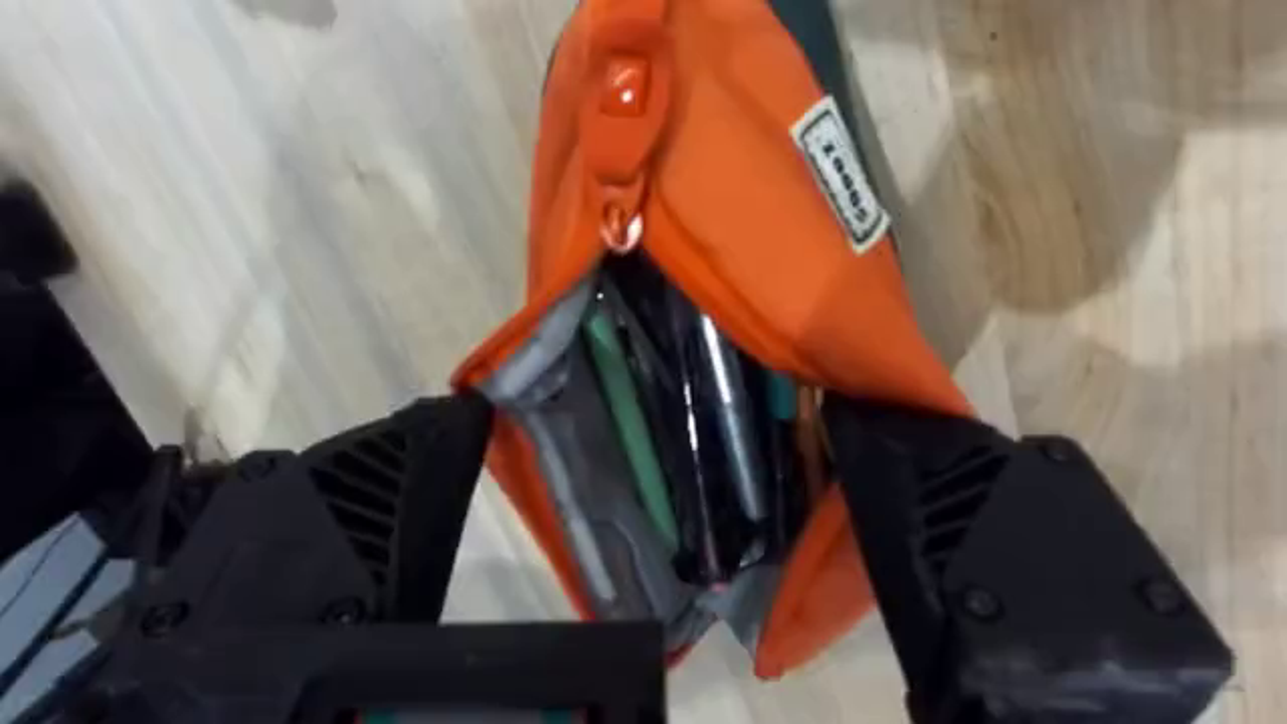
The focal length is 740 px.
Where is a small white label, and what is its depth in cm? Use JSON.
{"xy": [819, 133], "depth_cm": 18.8}
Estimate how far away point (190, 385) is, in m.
0.389
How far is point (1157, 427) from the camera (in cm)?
22.0
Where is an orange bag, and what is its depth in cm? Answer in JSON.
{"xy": [694, 147], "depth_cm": 18.0}
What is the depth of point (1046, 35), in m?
0.186
